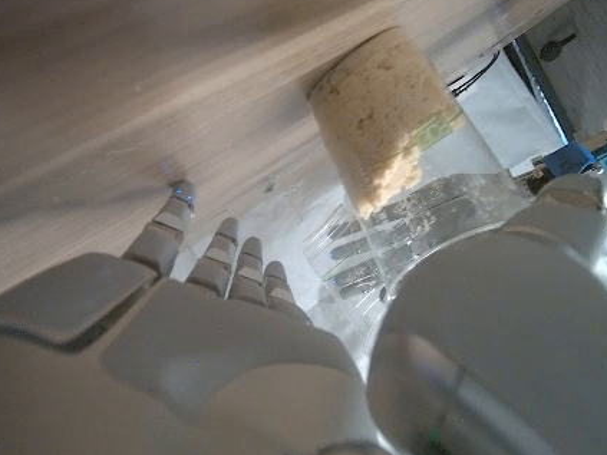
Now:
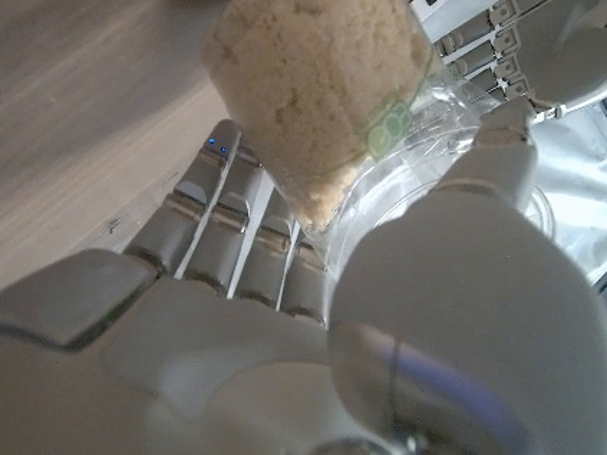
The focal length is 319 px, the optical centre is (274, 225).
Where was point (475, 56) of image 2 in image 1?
hidden
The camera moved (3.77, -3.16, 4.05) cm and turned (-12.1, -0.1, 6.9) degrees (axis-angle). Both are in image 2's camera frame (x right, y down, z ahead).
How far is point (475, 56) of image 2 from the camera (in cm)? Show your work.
Match in image 1: hidden, so can't triangulate
Estimated depth ~ 30.4 cm
